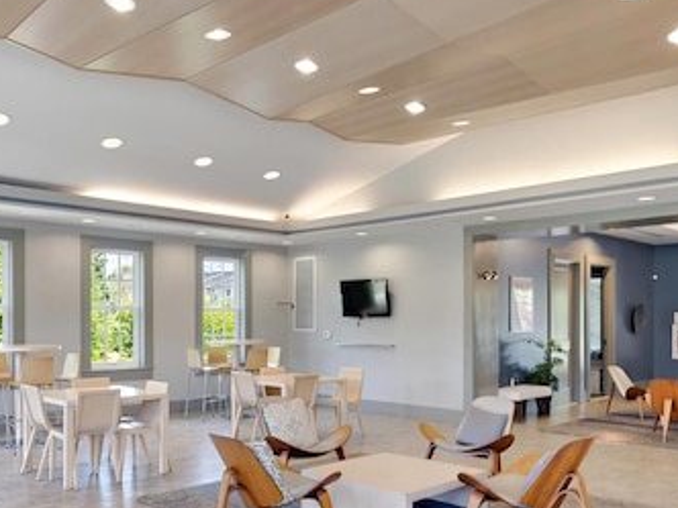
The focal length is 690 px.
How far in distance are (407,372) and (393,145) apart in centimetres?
322

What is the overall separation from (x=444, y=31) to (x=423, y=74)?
770 millimetres

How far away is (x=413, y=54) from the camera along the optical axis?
486 centimetres

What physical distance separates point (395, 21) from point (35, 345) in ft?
18.4

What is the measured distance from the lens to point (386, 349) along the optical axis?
9.91m

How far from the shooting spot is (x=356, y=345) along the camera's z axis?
10.3 metres

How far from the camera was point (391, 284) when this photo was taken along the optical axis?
9.91 metres

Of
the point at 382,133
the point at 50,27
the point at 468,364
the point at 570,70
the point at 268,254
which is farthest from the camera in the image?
the point at 268,254

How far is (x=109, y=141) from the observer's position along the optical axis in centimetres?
692

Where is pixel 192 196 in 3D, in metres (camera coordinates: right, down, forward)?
(-1.87, -0.70, 8.80)

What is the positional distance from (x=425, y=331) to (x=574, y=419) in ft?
7.58

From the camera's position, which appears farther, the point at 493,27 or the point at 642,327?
the point at 642,327

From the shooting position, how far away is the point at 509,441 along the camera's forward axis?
5.12m

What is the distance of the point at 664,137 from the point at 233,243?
20.5 ft

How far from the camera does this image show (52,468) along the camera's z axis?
5.79m

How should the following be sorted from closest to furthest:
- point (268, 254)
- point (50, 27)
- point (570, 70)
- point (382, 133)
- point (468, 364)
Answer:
1. point (50, 27)
2. point (570, 70)
3. point (382, 133)
4. point (468, 364)
5. point (268, 254)

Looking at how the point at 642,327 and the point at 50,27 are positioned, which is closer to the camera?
the point at 50,27

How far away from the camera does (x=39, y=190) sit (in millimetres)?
7516

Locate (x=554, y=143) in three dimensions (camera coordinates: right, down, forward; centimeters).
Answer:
(229, -114, 761)

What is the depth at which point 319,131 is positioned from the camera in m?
7.60

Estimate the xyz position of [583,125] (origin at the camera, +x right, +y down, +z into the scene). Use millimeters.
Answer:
(2495, -1289, 7362)

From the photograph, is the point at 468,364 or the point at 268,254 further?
the point at 268,254

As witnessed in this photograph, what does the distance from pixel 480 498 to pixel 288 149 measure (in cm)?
510
